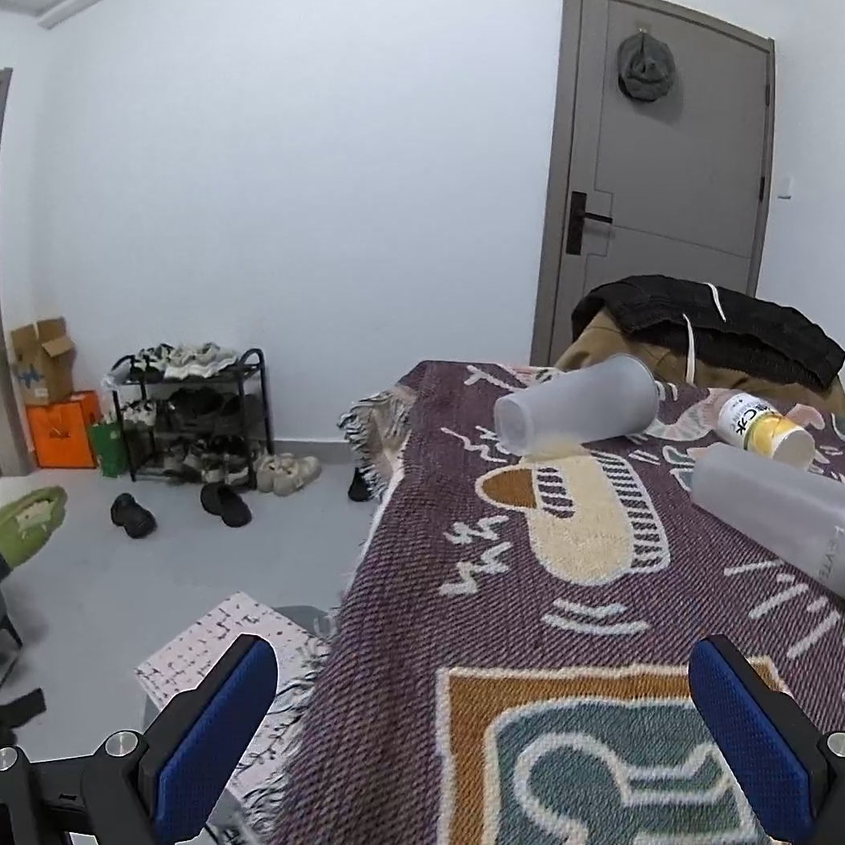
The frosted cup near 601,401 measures 68 mm across.
